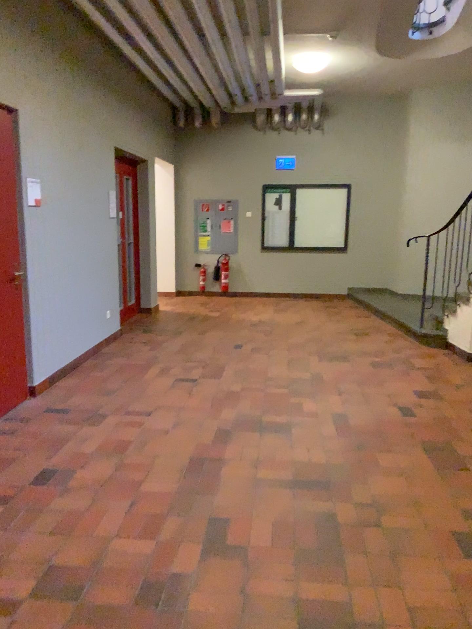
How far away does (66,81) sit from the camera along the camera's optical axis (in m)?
4.64

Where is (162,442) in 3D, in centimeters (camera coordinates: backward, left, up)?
(-336, 47, -86)

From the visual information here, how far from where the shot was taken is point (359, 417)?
3.83 m

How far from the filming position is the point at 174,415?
3.82 meters

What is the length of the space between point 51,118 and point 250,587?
392cm

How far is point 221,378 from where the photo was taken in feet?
15.5

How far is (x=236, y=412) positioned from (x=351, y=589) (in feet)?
6.35

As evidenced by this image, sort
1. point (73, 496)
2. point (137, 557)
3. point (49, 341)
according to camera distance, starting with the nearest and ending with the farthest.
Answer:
1. point (137, 557)
2. point (73, 496)
3. point (49, 341)

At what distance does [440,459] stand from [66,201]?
12.1 feet

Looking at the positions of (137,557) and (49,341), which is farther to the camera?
(49,341)

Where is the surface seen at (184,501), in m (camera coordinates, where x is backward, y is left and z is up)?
(-2.66, 0.26, -0.98)

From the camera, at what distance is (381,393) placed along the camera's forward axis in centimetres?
437

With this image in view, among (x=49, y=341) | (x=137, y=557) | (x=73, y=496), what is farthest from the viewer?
(x=49, y=341)

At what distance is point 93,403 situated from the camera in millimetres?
4043

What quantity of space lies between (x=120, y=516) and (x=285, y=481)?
2.97 ft

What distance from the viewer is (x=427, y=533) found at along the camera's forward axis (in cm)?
240

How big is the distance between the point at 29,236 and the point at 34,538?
247 centimetres

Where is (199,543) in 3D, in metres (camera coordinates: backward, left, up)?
(-2.32, 0.16, -1.04)

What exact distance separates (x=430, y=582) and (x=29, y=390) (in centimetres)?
318

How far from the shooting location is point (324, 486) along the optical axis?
282cm

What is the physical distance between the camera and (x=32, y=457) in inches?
123

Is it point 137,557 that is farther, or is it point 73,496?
point 73,496
